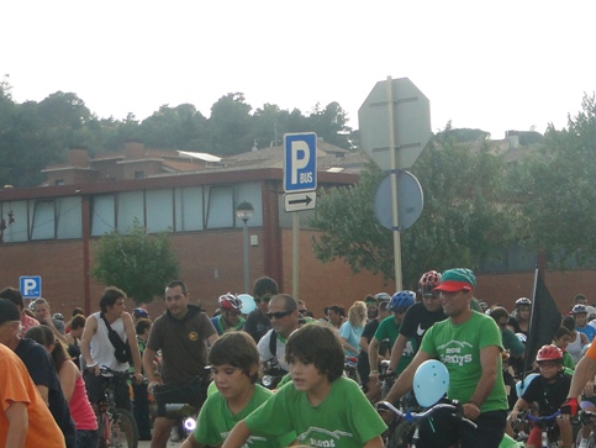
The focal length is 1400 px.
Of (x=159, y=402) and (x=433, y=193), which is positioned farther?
(x=433, y=193)

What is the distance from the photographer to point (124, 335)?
15.2 meters

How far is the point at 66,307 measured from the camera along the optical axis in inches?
2059

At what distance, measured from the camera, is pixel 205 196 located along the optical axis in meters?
49.4

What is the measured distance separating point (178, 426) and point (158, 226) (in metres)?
36.6

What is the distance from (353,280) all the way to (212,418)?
46288mm

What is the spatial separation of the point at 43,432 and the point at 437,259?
4326cm

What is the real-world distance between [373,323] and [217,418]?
50.1 ft

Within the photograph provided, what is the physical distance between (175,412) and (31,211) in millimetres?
44917

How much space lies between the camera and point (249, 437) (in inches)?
241

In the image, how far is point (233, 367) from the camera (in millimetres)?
6455

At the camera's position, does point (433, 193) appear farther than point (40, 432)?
Yes

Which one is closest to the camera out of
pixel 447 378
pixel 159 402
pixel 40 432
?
pixel 40 432

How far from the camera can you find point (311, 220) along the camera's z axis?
5064 centimetres

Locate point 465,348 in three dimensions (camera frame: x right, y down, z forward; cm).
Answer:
(105, 78, 869)

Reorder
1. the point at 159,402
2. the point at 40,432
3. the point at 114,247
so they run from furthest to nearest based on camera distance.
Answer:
the point at 114,247
the point at 159,402
the point at 40,432

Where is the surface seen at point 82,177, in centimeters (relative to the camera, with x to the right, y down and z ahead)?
(-1172, -253, 7699)

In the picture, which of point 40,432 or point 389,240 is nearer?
point 40,432

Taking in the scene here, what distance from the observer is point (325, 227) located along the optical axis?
4997 centimetres

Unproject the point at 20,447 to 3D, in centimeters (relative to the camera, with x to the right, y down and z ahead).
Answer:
(-122, 99, 621)

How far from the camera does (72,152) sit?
78215 mm

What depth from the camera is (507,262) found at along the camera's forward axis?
5265cm

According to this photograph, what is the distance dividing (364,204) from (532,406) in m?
35.7
